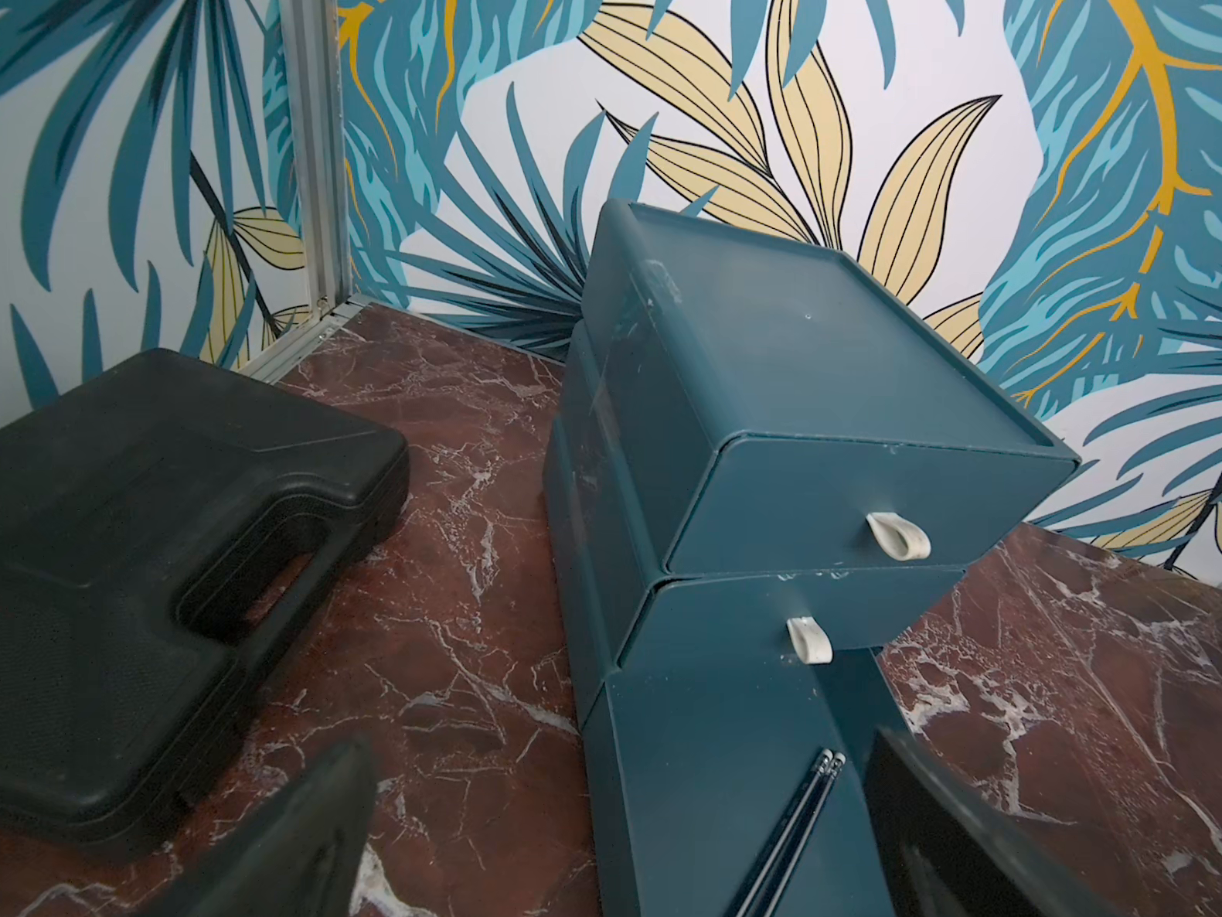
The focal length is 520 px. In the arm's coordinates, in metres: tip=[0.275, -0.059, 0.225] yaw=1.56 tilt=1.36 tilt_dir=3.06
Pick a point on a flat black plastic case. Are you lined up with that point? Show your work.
Flat black plastic case: pixel (81, 562)
Spot straight below the gripper: below the image
Offset right in the image ≈ -0.209 m
Offset up in the image ≈ 0.117 m
Image right, in the arm's axes = (cos(yaw), sin(yaw)) = (cos(1.56), sin(1.56)) = (0.011, 1.000)
Image up, in the arm's axes = (-sin(yaw), cos(yaw)) = (-1.000, 0.011)
Move = offset right · image right + offset up · image up = -0.209 · (0.011, 1.000) + 0.117 · (-1.000, 0.011) = (-0.119, -0.208) m
Goal = tip + move = (0.275, -0.059) + (-0.119, -0.208) = (0.156, -0.267) m
Length of the move = √((-0.119)² + (-0.208)²) = 0.240 m
Lined up (within 0.02 m)? 0.240 ≥ 0.02, so no
